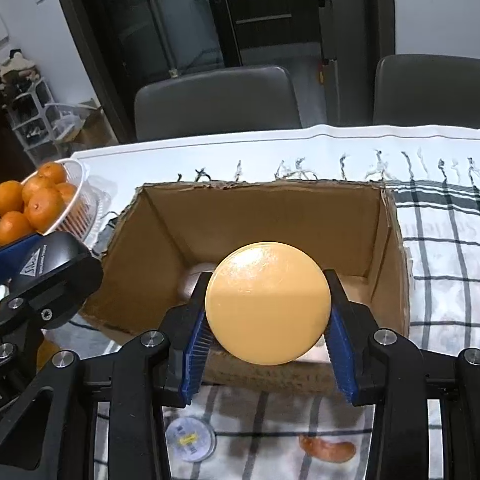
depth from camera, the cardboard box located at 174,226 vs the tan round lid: farther
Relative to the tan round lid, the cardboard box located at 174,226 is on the left in the image.
